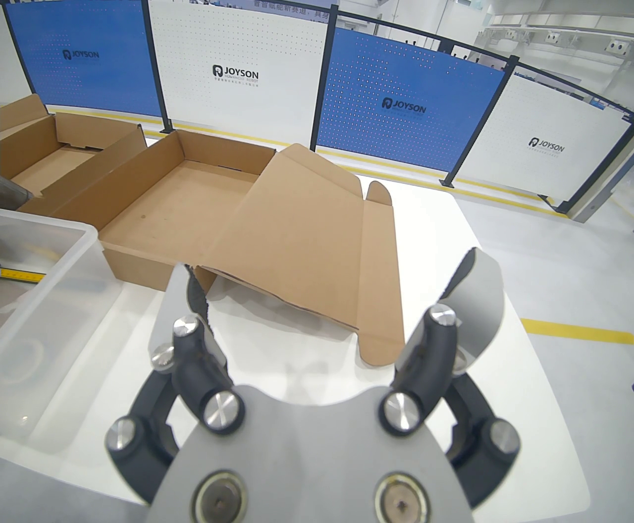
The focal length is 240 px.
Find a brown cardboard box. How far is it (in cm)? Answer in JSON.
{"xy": [287, 224], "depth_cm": 35.1}
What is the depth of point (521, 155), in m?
2.211
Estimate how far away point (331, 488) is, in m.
0.047
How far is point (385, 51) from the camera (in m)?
1.800
